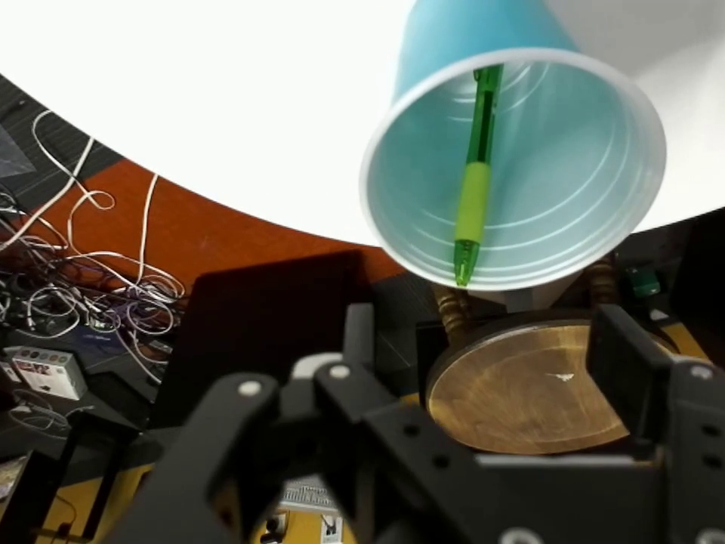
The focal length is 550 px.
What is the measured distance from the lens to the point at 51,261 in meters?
1.496

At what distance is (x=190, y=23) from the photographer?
0.856 ft

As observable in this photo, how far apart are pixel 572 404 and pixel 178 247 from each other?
1047 mm

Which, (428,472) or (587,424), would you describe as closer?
(428,472)

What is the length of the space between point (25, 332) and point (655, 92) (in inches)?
71.38

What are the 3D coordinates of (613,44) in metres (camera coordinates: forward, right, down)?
(0.260, 0.119, -0.108)

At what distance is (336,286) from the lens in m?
1.333

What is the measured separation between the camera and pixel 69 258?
148.3 cm

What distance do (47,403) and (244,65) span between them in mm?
2174

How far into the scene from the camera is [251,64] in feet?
0.900

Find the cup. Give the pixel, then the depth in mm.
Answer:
(563,152), 222 mm

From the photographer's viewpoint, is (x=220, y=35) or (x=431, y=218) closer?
(x=431, y=218)

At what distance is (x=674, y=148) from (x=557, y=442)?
0.665 metres

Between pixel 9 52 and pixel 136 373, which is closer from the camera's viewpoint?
pixel 9 52

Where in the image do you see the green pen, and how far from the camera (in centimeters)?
(475,197), 20.7 centimeters

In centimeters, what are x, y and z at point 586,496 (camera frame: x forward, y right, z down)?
(8.7, 3.6, 3.6)

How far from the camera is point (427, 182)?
0.741 feet

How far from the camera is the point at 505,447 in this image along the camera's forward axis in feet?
2.858

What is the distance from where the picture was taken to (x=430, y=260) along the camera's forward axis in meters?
0.213
